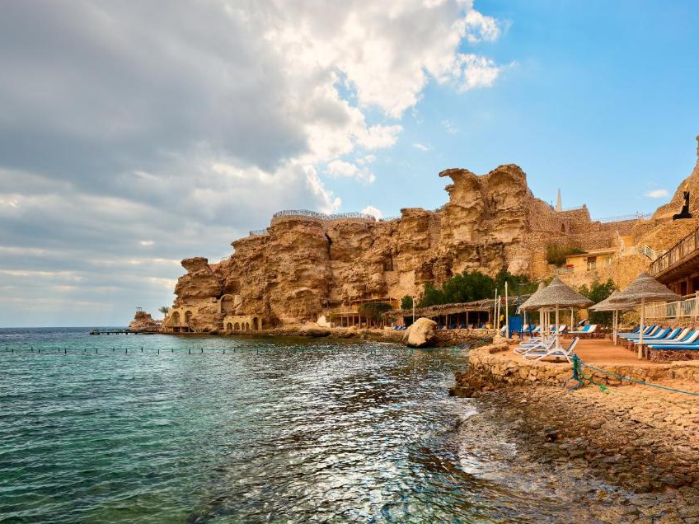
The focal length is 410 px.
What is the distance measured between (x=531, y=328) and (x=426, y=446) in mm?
23433

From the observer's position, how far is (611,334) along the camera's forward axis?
23.3 m

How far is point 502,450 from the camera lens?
24.5 ft

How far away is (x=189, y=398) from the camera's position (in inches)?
581

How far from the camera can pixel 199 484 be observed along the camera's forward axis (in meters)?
6.69

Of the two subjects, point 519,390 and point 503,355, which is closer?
point 519,390

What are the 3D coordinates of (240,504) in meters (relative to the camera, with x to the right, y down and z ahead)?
(-1.58, 3.51, 5.90)

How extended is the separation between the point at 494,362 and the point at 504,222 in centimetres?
4281

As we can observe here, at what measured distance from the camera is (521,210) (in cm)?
5247

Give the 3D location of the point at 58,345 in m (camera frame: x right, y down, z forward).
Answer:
(-38.81, 11.19, 53.77)

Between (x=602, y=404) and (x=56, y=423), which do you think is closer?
(x=602, y=404)

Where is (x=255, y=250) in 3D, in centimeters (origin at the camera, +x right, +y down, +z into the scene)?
(-1751, -220, 7618)

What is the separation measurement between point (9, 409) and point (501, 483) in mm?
15293

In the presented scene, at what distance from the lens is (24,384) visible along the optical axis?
1910cm

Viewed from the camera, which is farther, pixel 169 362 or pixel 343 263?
pixel 343 263

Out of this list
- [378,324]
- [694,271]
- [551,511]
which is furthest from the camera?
[378,324]

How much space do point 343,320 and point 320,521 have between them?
60.2m

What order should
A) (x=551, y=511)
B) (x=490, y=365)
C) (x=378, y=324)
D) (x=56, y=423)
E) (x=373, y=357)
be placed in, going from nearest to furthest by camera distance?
1. (x=551, y=511)
2. (x=56, y=423)
3. (x=490, y=365)
4. (x=373, y=357)
5. (x=378, y=324)

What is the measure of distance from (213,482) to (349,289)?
60.6m

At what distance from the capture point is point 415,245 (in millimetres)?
62131

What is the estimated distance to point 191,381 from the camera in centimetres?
1948

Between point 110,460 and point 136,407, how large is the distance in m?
5.93

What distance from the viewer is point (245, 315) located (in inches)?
2890
